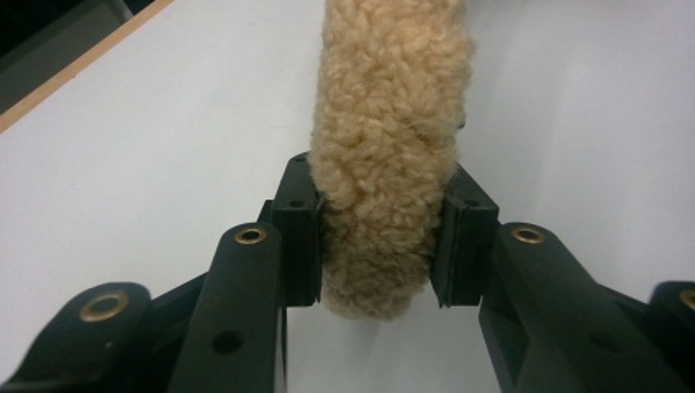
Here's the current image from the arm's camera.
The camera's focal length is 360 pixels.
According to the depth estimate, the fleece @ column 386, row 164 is eighty-seven millimetres from the camera.
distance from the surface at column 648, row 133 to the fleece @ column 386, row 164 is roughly one hundred seventy millimetres
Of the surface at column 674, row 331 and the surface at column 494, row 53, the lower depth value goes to the surface at column 674, row 331.
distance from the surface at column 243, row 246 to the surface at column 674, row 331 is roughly eighty millimetres
